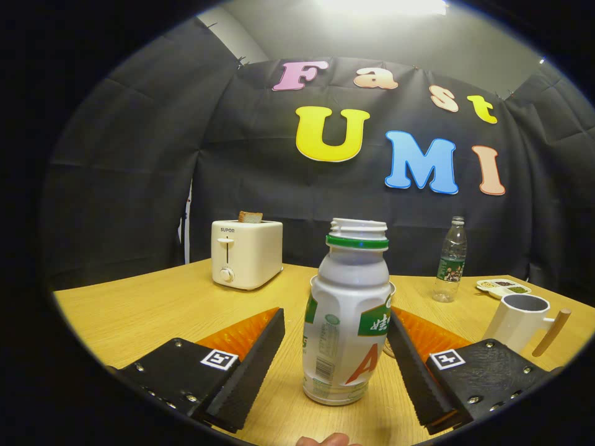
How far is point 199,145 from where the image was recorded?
0.82 m

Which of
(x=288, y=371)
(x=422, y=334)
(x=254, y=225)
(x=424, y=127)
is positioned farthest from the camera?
(x=424, y=127)

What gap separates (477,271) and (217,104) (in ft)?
5.32

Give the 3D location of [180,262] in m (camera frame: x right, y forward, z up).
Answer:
(-0.543, 0.795, -0.190)

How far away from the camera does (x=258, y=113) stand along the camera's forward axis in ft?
2.66

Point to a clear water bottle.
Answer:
(450, 259)

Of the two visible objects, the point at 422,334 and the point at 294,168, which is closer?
the point at 422,334

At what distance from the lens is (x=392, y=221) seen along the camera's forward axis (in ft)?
2.42

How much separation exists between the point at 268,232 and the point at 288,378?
35.5 centimetres

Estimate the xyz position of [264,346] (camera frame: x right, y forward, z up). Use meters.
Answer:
(-0.023, 0.097, -0.081)

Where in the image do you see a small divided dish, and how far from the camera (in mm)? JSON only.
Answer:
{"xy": [501, 288], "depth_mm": 304}

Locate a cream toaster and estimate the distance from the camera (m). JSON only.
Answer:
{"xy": [246, 252], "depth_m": 0.389}

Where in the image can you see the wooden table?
(147,310)

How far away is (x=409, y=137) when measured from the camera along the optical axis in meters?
0.73

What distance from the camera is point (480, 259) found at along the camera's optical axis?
64.4cm

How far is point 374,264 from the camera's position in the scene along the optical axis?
0.10 m

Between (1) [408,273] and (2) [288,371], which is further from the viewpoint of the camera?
(1) [408,273]

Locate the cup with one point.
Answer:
(522,319)

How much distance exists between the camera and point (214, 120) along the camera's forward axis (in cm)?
83.0

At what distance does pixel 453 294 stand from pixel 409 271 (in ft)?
1.37

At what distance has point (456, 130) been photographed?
2.216 feet

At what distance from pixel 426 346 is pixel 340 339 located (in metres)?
0.05
